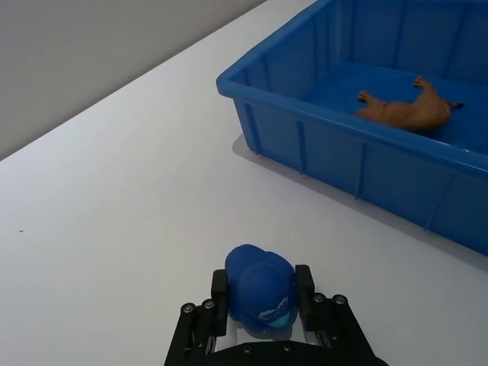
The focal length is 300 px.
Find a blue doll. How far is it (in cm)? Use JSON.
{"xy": [260, 297], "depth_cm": 15.3}
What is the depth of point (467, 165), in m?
0.13
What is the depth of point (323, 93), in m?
0.29
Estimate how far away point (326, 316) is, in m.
0.14
